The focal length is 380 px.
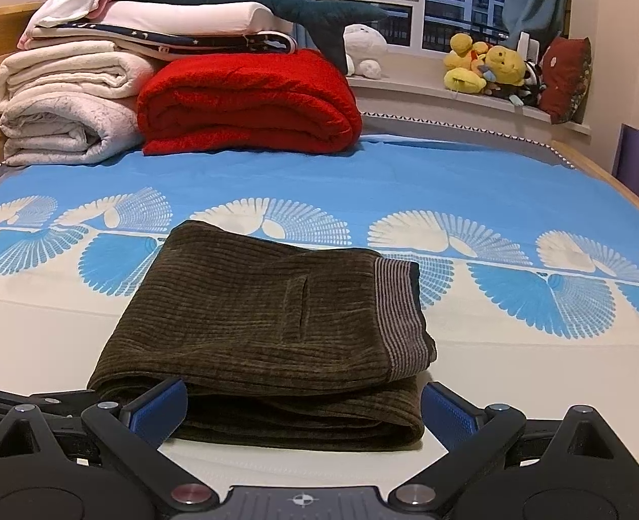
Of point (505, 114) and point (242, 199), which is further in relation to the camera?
point (505, 114)

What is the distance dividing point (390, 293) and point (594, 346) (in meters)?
0.315

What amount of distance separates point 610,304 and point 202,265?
60.9 centimetres

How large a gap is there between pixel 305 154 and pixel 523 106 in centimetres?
97.1

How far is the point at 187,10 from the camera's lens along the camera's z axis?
0.871 metres

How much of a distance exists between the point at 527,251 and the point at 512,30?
1637 mm

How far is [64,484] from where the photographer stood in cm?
4.7

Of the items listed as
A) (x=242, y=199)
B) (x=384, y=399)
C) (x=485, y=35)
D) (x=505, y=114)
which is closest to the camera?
(x=384, y=399)

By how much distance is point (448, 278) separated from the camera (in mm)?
521

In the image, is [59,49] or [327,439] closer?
[327,439]

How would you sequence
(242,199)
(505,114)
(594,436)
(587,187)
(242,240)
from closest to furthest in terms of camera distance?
1. (594,436)
2. (242,240)
3. (242,199)
4. (587,187)
5. (505,114)

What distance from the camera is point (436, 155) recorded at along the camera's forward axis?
3.321 ft

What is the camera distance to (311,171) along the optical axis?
0.859 meters

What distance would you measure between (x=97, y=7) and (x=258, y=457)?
1.283 meters

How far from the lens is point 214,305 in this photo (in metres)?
0.372

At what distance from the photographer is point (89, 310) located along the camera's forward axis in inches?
16.91

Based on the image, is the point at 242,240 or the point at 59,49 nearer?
the point at 242,240

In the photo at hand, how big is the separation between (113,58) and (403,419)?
1134mm

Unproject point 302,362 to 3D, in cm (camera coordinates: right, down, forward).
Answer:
(-1.3, 8.1, 29.5)

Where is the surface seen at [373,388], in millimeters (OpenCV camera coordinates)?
(44, 102, 289)

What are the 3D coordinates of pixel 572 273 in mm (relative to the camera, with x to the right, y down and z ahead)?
(434, 13, 548)

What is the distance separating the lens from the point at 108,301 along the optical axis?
1.472 feet

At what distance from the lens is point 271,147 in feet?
3.165
